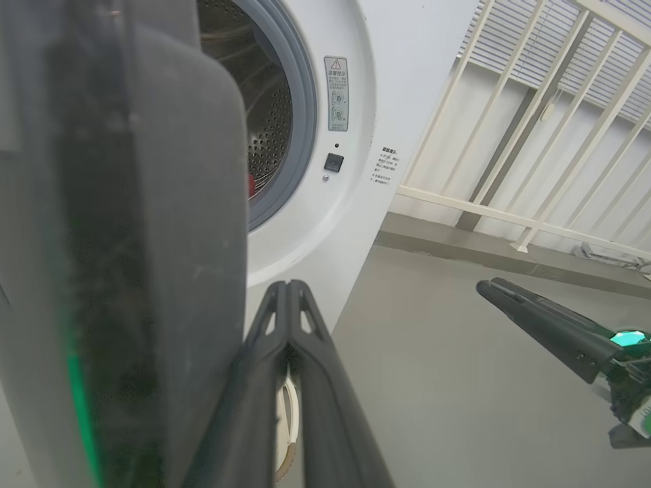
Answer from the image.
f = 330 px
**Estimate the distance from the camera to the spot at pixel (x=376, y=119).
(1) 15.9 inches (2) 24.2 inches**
(1)

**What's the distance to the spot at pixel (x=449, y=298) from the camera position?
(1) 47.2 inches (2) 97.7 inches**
(1)

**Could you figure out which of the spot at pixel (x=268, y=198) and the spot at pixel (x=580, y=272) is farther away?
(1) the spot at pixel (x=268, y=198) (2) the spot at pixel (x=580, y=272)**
(2)

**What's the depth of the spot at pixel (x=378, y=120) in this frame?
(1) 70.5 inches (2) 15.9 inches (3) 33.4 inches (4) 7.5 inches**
(2)

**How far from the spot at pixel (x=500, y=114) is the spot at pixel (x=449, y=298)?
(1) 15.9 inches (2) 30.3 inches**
(2)

